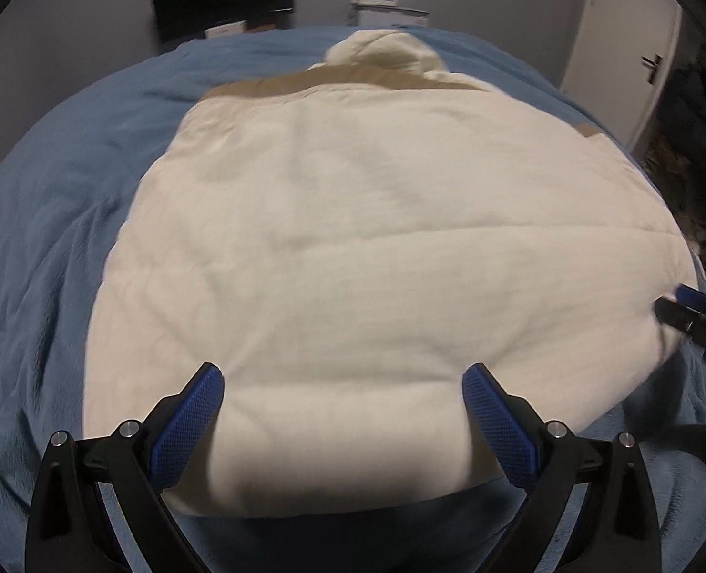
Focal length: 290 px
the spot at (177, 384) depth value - 95 mm
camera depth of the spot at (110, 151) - 252 mm
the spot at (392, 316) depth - 103 mm
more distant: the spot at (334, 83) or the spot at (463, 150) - The spot at (334, 83)
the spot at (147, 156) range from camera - 252 mm
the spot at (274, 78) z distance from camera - 209 mm
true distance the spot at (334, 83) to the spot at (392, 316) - 206 mm
